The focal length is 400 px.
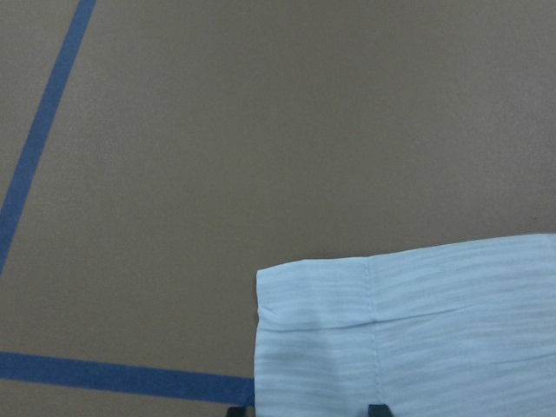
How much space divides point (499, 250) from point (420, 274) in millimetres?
37

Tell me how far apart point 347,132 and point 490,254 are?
0.086 meters

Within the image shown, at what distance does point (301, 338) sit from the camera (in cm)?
16.3

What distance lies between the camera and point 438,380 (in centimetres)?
15.5

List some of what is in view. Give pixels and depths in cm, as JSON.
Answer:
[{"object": "pale-blue sleeve cuff", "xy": [408, 340], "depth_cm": 16.2}, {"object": "brown table", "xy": [261, 130], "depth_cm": 20.1}]

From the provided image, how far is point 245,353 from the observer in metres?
0.162

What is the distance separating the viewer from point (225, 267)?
175mm

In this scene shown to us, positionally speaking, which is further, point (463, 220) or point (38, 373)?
point (463, 220)

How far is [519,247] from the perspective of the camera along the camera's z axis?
17.6 cm

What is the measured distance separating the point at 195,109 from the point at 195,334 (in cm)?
11.1

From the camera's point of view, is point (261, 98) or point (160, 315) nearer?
point (160, 315)

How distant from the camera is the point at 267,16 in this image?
23.0 centimetres

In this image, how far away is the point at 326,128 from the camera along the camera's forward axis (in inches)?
7.92

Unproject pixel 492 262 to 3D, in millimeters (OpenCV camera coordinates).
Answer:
(92, 22, 173)

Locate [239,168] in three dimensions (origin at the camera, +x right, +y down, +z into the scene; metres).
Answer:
(-0.019, -0.020, 0.193)

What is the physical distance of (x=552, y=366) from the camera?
157 millimetres

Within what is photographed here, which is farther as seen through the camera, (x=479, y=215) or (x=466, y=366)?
(x=479, y=215)

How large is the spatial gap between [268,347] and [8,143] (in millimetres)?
162
